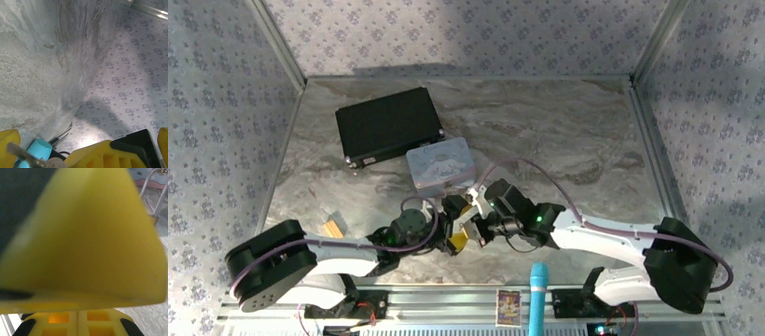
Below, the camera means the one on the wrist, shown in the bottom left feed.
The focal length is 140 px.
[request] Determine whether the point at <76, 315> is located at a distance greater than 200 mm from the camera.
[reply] no
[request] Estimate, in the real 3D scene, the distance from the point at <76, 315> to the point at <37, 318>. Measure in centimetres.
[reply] About 2 cm.
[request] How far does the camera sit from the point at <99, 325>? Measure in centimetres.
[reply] Around 6 cm.
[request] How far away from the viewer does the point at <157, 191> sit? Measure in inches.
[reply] It's roughly 7 in from the lens.
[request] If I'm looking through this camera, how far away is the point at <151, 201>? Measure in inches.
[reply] Around 7 in.
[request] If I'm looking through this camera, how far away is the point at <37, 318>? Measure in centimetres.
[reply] Looks like 6 cm.
